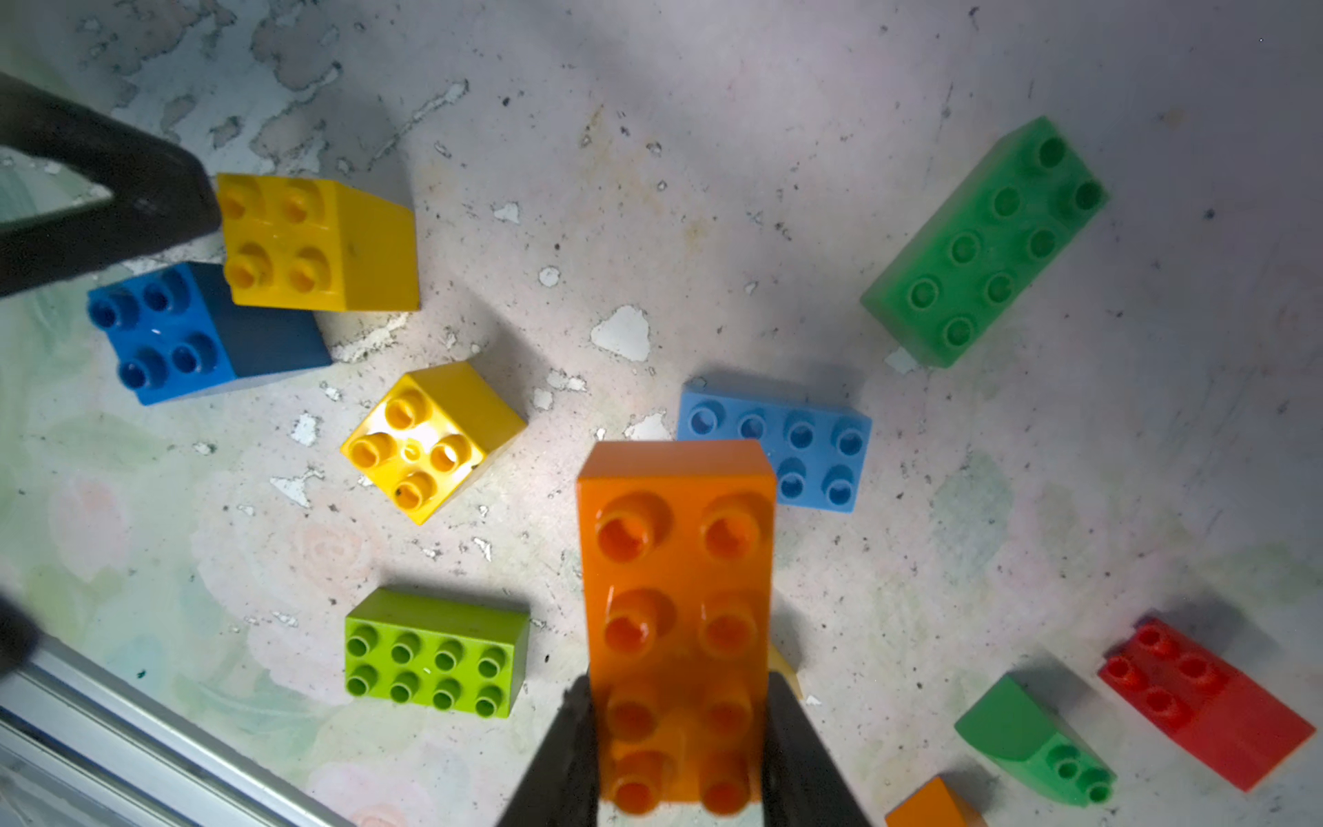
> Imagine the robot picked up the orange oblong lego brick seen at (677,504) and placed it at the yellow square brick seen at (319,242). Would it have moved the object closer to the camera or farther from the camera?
farther
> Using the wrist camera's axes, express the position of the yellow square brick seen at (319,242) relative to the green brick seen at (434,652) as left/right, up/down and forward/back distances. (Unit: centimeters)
0.5 to the left, 12.4 up, 5.1 back
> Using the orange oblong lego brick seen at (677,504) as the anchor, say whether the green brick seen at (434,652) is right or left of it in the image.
left
